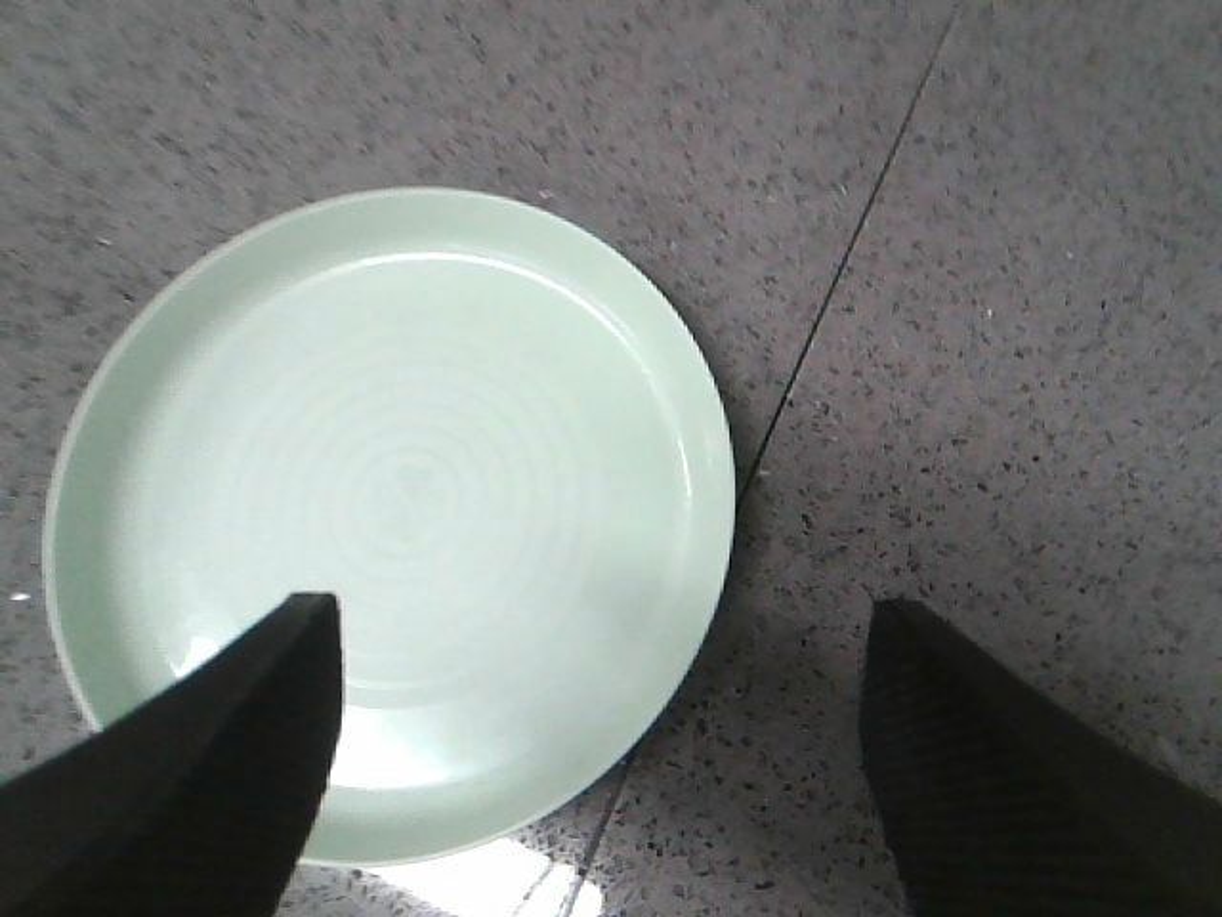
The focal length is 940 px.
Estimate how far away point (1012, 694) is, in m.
0.092
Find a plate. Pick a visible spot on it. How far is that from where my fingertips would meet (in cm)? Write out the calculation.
Where the fingertips would meet: at (607, 662), depth ≈ 12.0 cm
Plate: at (413, 402), depth ≈ 28.6 cm
Forward = object depth - fingertip depth = 28.6 - 12.0 = 16.6 cm
Right of the fingertips ≈ -5.9 cm
Down from the fingertips ≈ -3.8 cm
Total distance = √(forward² + right² + down²) = √(16.6² + (-5.9)² + (-3.8)²) = 18.0 cm
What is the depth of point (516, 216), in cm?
29.0
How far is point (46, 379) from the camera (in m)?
0.297
